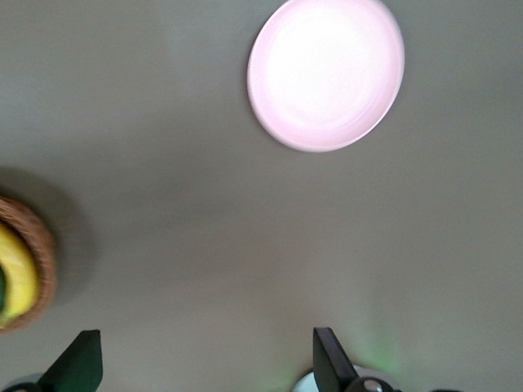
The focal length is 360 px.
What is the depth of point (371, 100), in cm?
48.3
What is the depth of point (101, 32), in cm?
45.5
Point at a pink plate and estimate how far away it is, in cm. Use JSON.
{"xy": [327, 66], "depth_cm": 46.9}
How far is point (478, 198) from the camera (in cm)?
55.5
